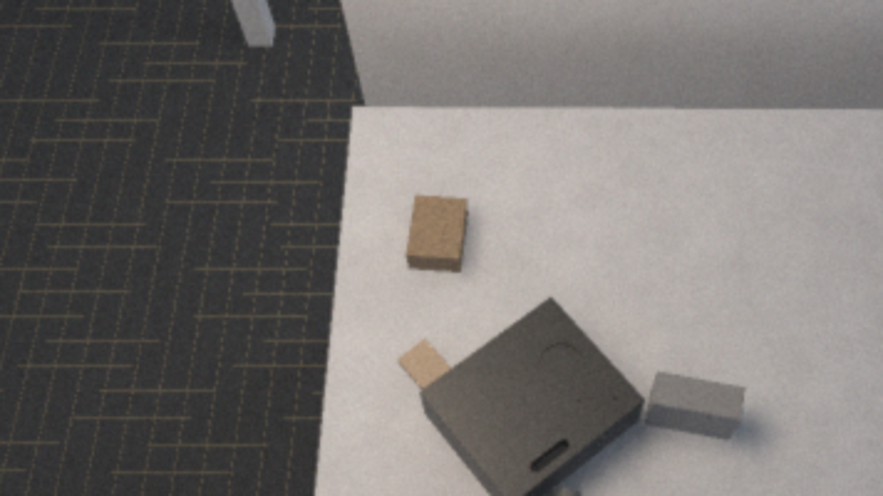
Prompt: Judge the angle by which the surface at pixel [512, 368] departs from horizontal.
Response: 0°

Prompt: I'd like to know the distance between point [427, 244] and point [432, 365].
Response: 14cm

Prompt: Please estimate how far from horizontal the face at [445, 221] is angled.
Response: 0°

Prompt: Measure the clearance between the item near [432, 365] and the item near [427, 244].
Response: 9cm

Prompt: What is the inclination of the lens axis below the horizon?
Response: 61°

